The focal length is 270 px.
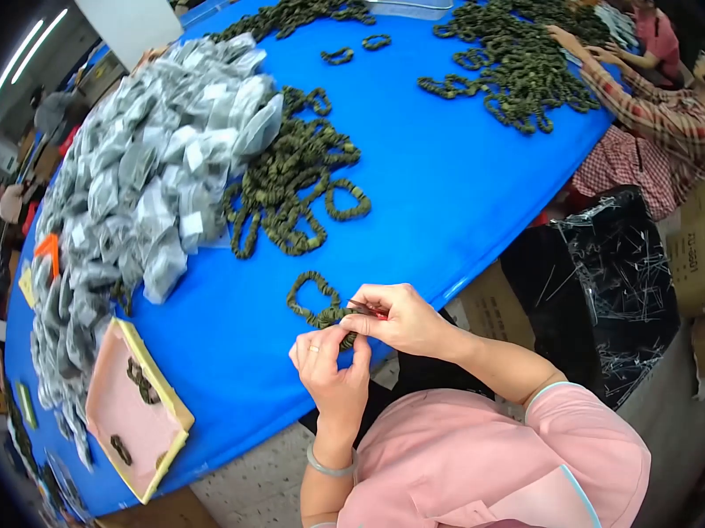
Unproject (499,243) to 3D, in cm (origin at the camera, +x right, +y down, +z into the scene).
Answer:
(22.3, -3.2, 36.8)

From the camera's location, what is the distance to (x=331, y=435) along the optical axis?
27.0 cm

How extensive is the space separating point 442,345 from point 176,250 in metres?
0.406

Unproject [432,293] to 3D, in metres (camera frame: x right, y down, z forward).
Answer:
(0.110, 0.041, 0.362)

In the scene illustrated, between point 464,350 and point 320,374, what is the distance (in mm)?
155

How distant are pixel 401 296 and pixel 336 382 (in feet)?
0.369

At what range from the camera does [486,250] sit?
0.366m

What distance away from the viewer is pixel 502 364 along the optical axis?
266 millimetres

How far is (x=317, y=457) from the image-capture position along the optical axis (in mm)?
279

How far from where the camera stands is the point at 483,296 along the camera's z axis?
808mm

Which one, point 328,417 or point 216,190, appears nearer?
point 328,417

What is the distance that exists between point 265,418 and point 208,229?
307 millimetres

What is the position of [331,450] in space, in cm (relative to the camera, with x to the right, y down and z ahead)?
(-3.0, 22.7, 27.2)

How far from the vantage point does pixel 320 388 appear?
257 millimetres

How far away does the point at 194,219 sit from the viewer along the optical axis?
38.6 centimetres

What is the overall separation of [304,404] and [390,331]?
190 millimetres

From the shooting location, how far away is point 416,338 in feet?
0.861

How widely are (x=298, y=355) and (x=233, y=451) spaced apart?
24.4 cm

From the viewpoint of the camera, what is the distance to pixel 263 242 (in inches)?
15.63
